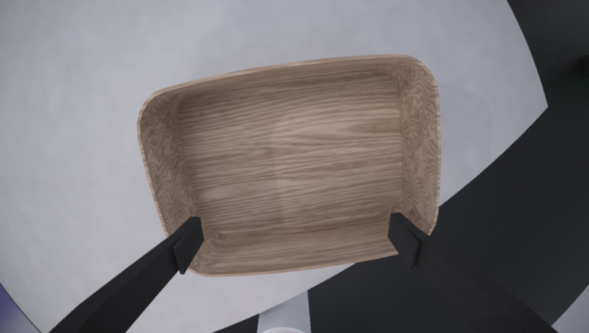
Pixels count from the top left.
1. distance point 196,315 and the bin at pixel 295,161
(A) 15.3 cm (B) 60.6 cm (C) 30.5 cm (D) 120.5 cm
(C) 30.5 cm
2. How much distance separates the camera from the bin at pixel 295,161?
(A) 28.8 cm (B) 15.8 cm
(A) 28.8 cm
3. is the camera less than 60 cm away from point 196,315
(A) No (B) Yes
(B) Yes
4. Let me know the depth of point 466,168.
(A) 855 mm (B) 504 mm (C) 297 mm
(C) 297 mm
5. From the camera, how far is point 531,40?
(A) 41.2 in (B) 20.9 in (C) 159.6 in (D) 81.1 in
(A) 41.2 in
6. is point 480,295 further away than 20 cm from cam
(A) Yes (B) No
(B) No
